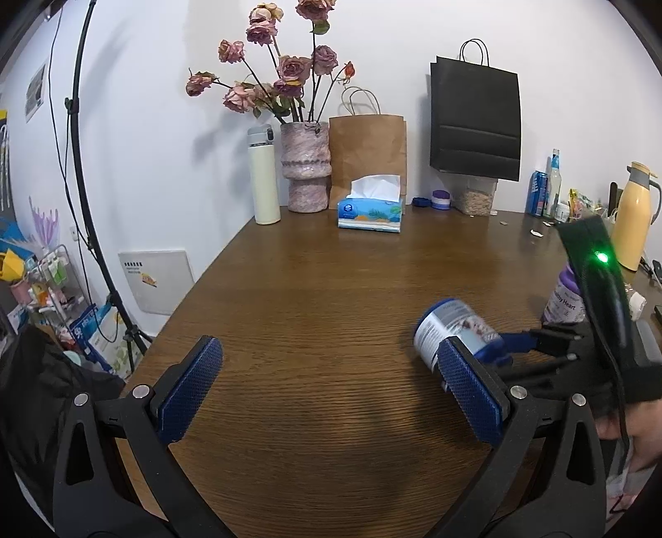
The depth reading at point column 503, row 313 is 27.3 cm.
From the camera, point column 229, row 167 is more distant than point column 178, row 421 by 64.2 cm.
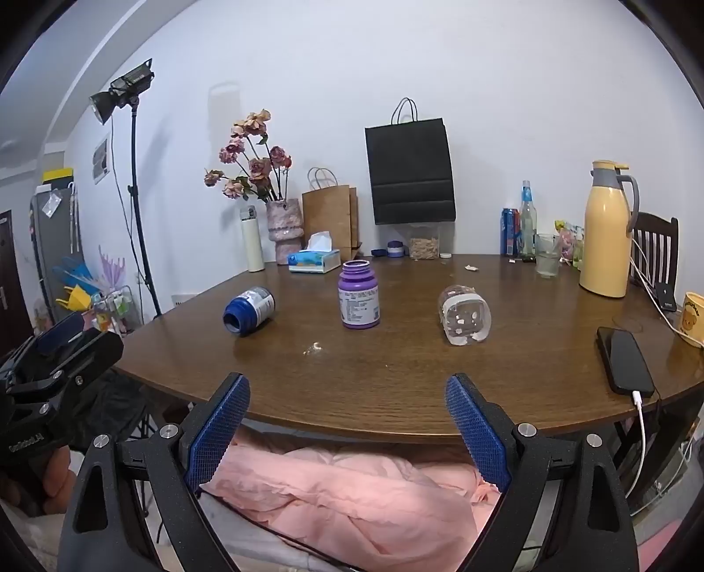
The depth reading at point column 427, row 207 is 73.8 cm.
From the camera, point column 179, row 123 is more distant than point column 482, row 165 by 22.5 cm.
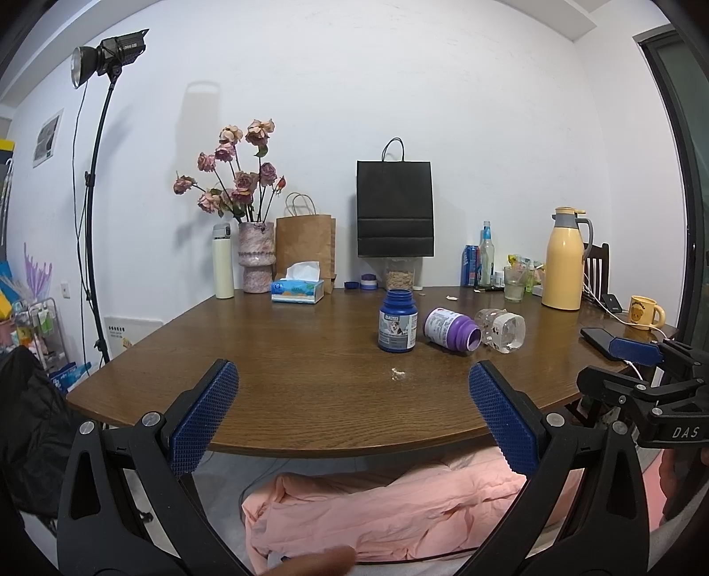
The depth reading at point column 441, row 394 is 30.4 cm.
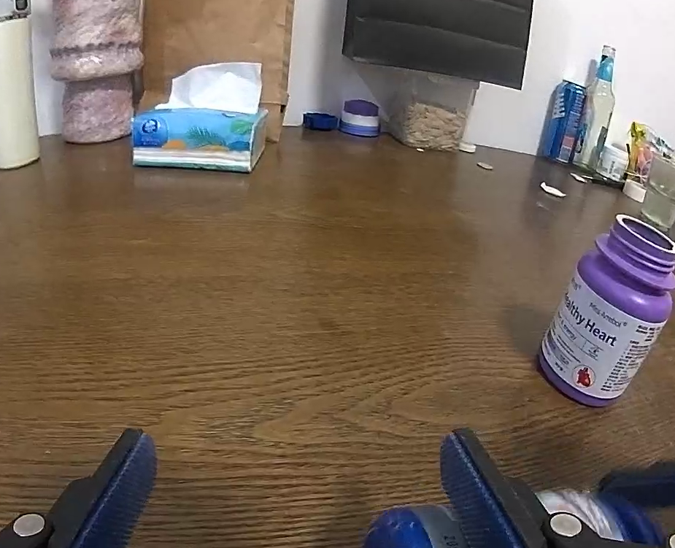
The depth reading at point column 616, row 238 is 20.0 cm.
